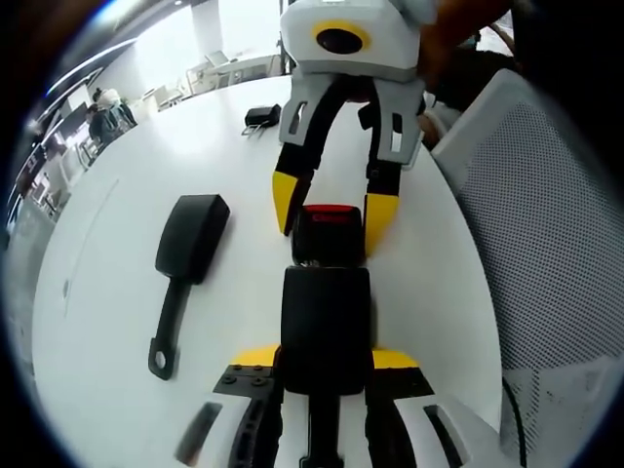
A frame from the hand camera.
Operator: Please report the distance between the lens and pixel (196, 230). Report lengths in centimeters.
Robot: 13.6 centimeters or so.
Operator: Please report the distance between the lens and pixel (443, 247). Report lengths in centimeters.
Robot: 15.6 centimeters or so.
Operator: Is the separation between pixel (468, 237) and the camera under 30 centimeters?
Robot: yes
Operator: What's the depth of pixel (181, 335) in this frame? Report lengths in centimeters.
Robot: The camera is 12.1 centimeters from pixel (181, 335).
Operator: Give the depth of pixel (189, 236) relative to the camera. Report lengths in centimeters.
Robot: I'd say 13.4 centimeters.
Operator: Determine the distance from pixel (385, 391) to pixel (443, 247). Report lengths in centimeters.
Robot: Around 13.4 centimeters.
